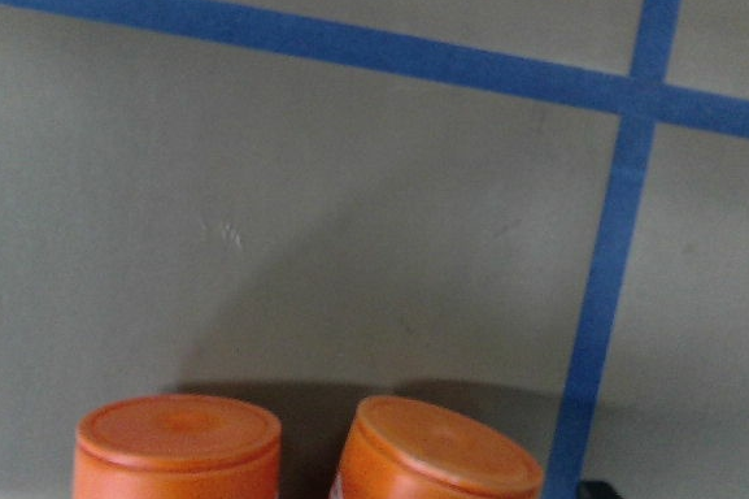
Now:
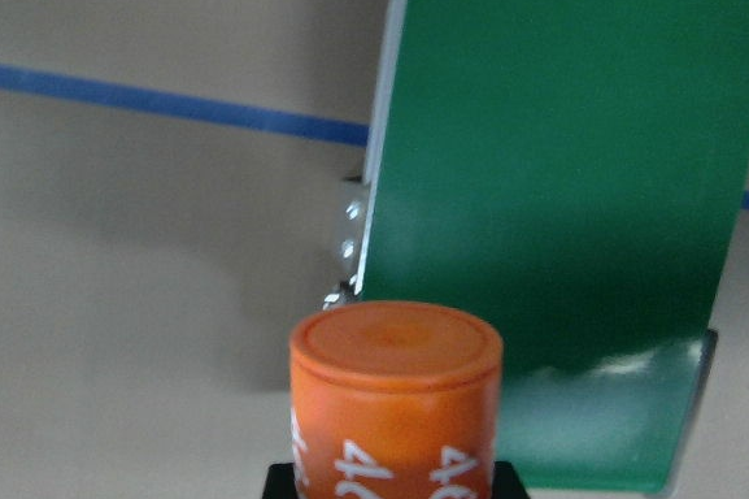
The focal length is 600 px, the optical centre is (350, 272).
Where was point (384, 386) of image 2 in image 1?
moved
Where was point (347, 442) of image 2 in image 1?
moved
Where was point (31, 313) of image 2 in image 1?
out of view
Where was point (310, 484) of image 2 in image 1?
moved
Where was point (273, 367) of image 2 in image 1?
out of view
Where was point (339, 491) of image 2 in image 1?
moved
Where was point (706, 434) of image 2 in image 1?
out of view
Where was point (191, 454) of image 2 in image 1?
out of view
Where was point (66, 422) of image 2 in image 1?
out of view
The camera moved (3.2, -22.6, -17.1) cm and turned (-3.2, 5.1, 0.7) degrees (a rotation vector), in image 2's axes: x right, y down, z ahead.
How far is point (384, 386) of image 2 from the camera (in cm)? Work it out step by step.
In image 1: it moved, so can't triangulate
Depth ≈ 11.9 cm
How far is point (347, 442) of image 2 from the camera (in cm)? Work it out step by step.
In image 1: it moved, so can't triangulate
Depth ≈ 12.4 cm
